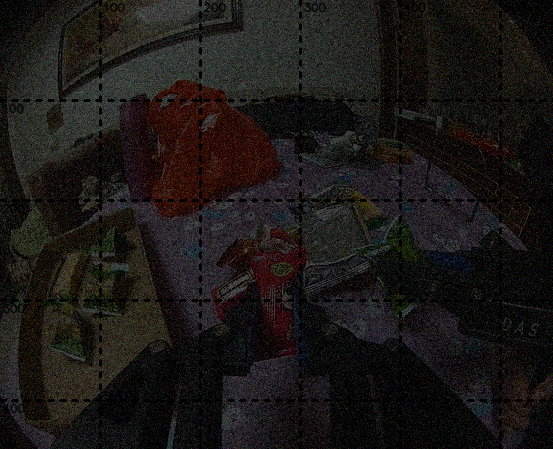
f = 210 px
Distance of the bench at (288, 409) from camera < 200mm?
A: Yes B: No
A
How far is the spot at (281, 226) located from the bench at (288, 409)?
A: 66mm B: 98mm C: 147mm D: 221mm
D
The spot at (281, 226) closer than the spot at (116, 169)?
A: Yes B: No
A
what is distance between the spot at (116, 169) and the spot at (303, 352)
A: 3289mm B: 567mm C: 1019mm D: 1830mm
D
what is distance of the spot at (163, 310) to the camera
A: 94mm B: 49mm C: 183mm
C
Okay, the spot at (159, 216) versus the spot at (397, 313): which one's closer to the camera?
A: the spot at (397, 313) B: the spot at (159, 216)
A
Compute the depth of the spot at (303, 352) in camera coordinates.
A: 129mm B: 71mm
B
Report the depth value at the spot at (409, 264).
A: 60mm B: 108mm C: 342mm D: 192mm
B
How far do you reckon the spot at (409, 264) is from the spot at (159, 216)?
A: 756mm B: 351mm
B
